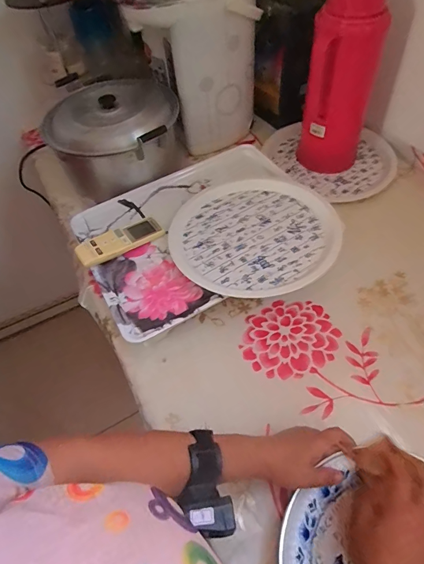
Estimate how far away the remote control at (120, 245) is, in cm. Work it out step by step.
Edge pixels: (77, 258), (159, 225)
Physical size across the line of sight ~ 15.8 cm
Apparent size = sqrt((159 - 77)**2 + (258 - 225)**2) = 88 px
Focal length ~ 380 px
Depth = focal length * physical size / apparent size = 380 * 15.8 / 88 = 68.2 cm
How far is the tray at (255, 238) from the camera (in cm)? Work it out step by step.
Edge pixels: (167, 236), (343, 236)
Physical size across the line of sight ~ 31.5 cm
Apparent size = 343 - 167 = 176 px
Depth = focal length * physical size / apparent size = 380 * 31.5 / 176 = 68.0 cm
